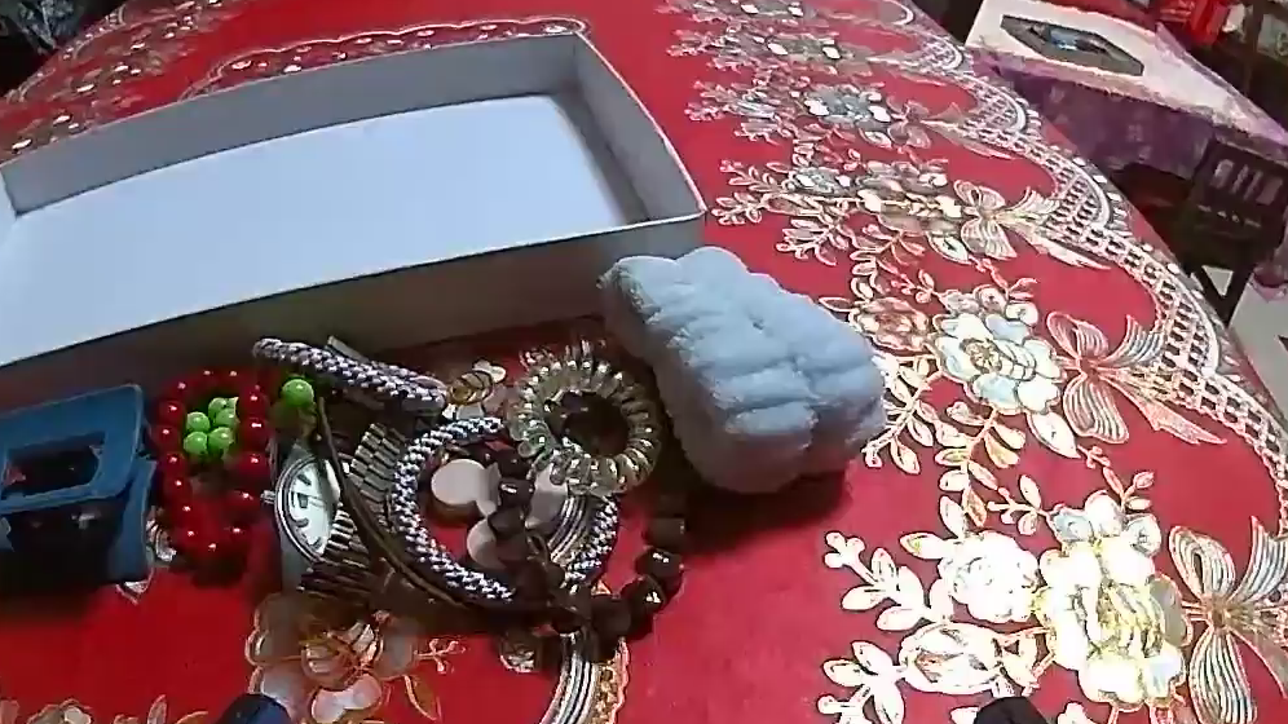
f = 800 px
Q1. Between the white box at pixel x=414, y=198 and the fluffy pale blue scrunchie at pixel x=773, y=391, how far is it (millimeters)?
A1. 202 mm.

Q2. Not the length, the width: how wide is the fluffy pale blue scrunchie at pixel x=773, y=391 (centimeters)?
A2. 4.9 cm.

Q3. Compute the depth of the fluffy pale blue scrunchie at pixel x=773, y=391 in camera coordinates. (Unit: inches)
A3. 7.3 in.

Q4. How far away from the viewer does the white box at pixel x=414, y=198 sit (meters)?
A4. 0.314 m.

